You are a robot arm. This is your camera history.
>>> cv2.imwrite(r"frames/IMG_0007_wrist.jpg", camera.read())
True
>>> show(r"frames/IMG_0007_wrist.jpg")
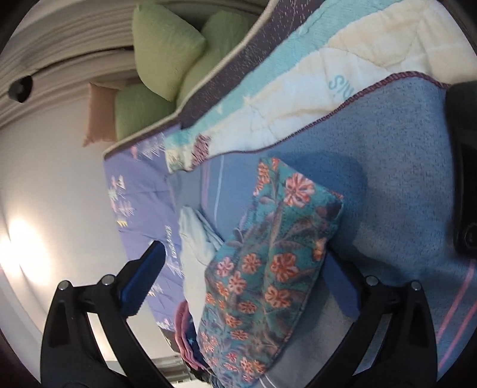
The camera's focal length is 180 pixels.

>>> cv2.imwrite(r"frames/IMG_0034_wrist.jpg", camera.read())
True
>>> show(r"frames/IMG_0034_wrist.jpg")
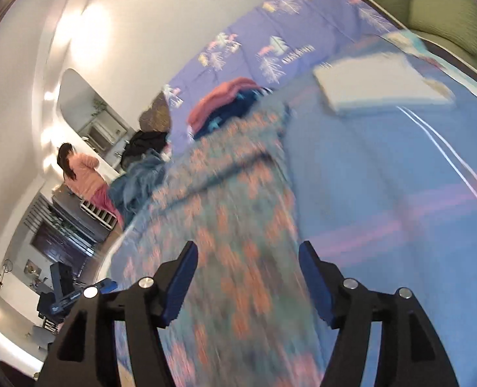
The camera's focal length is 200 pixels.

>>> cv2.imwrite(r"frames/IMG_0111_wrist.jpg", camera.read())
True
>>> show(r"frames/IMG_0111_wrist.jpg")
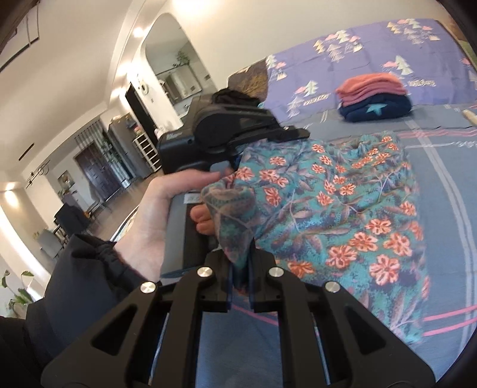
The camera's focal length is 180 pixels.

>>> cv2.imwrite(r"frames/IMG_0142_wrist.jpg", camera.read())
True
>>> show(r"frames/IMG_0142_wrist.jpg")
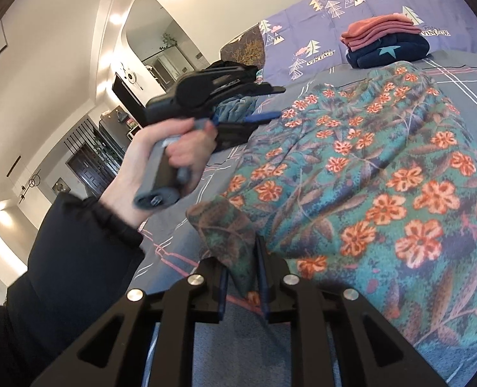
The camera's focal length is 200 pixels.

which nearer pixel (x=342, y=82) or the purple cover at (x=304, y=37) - Pixel (x=342, y=82)
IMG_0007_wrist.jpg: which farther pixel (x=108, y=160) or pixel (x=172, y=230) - Pixel (x=108, y=160)
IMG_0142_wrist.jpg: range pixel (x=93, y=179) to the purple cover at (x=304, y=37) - 5282 millimetres
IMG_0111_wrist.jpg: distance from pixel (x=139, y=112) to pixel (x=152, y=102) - 794 millimetres
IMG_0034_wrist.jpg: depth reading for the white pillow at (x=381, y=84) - 243 millimetres
